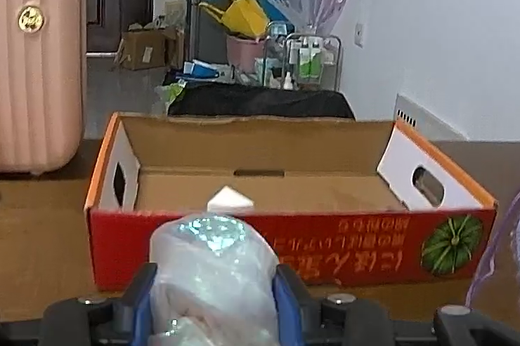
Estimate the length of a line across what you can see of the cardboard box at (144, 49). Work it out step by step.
Real span ~ 40.1 cm
Edge pixels: (118, 49), (166, 49)
Span in pixels = 166 - 118 = 48 px
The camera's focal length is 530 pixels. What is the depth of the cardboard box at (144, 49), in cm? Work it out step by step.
Distance = focal length * real span / span in pixels = 530 * 40.1 / 48 = 442.8 cm
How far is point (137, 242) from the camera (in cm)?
36.9
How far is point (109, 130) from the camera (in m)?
0.511
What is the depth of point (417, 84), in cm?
156.1
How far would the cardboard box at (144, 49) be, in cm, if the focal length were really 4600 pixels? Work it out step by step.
Distance = focal length * real span / span in pixels = 4600 * 40.1 / 48 = 3842.9 cm
